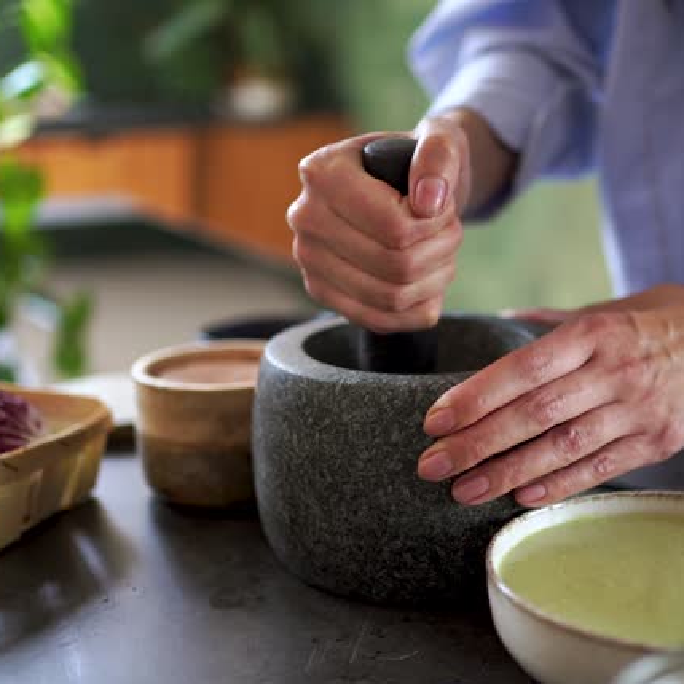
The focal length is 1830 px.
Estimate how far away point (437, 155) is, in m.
0.903
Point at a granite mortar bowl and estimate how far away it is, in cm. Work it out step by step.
Pixel: (370, 466)
Edge pixels: (338, 319), (396, 603)
Span in pixels = √((396 − 338)² + (603 − 319)²) = 290 px
Physical span ≈ 13.8 cm
Depth = focal length × physical span / span in pixels = 1830 × 13.8 / 290 = 87.1 cm
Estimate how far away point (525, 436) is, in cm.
86.6
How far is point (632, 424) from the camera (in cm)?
91.0
